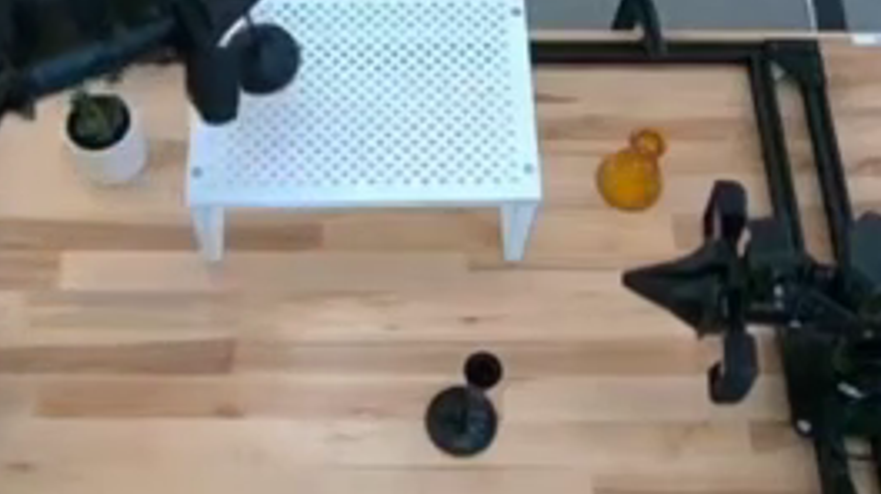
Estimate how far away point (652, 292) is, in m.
0.897
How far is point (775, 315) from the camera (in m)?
0.865
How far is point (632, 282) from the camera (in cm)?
89.9
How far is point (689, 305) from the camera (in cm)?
89.7
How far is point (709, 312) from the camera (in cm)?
86.0
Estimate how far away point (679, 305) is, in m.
0.898
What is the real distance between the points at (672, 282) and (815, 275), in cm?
11.2
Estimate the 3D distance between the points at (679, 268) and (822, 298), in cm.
11.3
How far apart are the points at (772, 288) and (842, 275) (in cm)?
5.9
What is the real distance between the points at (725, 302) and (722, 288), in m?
0.013
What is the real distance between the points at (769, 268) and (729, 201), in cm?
10.6
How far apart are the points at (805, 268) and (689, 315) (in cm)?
10.0
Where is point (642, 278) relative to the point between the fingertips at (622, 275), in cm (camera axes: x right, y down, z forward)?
1.4, 0.2, -1.1
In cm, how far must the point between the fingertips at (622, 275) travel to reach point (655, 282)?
2.9
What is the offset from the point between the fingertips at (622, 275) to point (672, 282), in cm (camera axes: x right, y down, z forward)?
3.7, 0.4, -2.0
